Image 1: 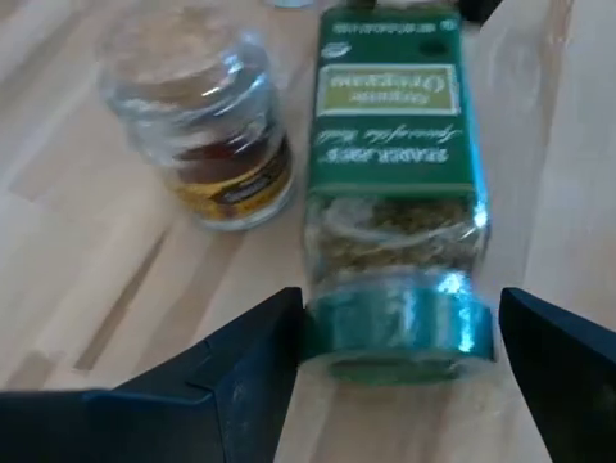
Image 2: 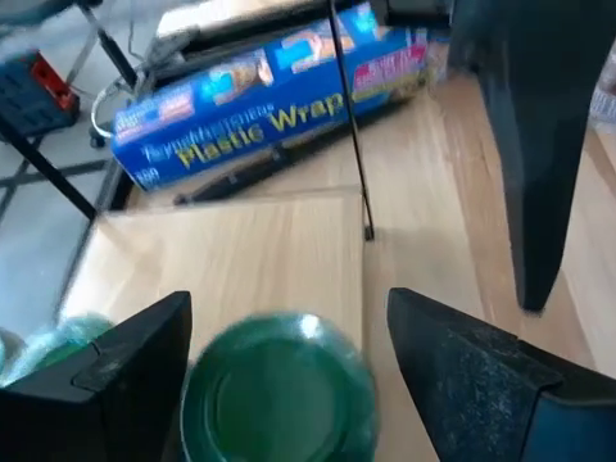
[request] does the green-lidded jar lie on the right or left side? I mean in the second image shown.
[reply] Left
